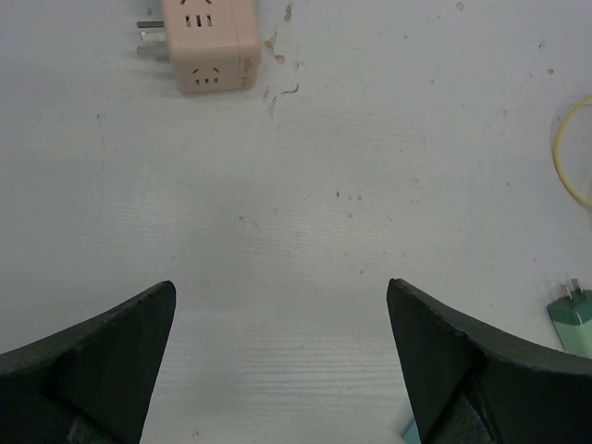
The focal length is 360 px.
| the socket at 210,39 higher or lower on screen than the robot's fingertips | higher |
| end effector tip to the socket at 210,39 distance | 16 cm |
